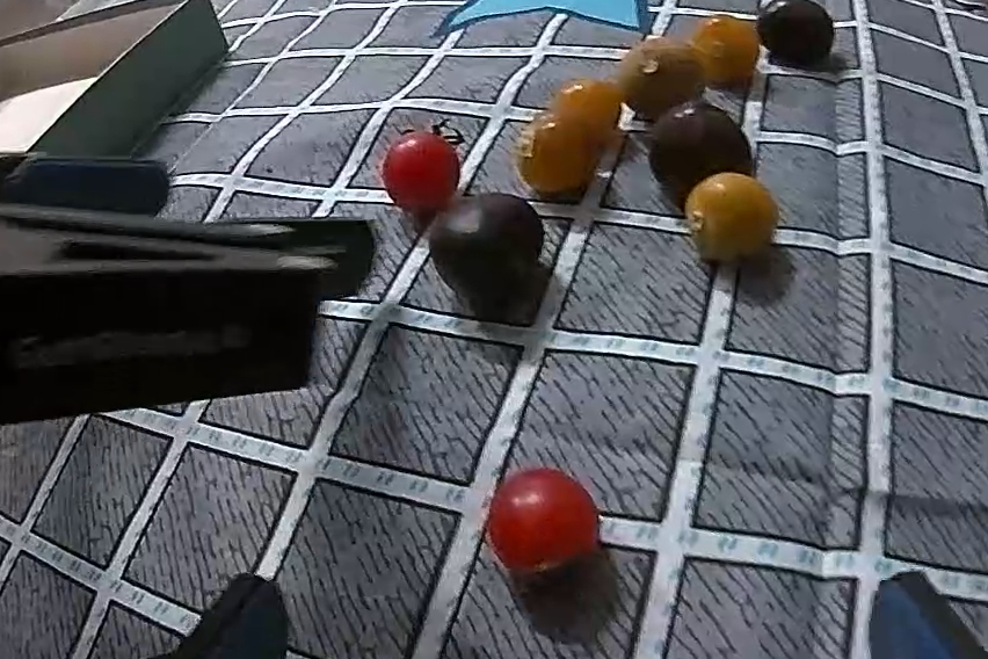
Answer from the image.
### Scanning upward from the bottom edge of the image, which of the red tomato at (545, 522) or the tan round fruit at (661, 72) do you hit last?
The tan round fruit.

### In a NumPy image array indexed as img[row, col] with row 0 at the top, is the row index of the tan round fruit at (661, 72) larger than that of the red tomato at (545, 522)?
No.

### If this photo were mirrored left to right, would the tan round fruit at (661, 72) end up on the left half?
Yes.

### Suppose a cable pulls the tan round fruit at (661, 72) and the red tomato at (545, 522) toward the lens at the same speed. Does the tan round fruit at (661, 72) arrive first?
No.

